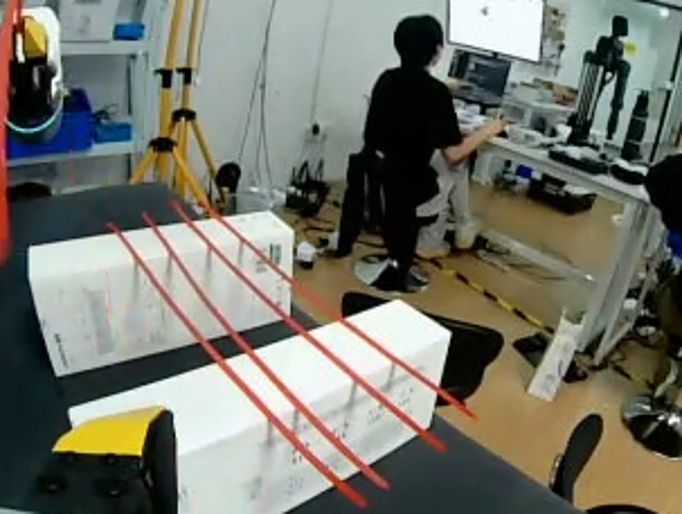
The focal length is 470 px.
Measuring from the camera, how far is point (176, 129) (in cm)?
218.3

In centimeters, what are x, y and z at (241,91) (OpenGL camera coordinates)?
(-61.1, 94.4, -263.2)

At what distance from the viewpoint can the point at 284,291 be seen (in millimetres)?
529

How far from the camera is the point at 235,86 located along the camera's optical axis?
259.5cm

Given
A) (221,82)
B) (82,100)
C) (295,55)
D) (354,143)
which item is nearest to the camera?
(82,100)

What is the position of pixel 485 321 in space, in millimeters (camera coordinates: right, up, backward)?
(622, -289, -2002)

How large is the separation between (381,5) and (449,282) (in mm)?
1996

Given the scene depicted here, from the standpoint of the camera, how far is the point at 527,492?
340mm

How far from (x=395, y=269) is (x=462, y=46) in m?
1.316

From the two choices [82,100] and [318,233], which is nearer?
[82,100]

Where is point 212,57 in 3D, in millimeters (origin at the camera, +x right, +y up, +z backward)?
(-759, 1076, -2426)

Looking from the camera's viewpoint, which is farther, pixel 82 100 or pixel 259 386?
pixel 82 100

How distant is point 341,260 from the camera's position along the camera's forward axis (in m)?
2.368

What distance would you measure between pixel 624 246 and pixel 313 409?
66.54 inches

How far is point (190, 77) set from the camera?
6.900ft

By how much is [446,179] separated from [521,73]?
2.912 metres

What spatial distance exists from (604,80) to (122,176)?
3.659m

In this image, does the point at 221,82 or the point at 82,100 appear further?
the point at 221,82

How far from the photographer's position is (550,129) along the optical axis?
1942 mm

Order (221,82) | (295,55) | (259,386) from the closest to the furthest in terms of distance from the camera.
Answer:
(259,386), (221,82), (295,55)

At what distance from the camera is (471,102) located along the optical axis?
239.1cm

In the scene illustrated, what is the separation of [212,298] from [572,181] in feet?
5.172

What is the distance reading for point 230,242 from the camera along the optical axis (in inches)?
18.32
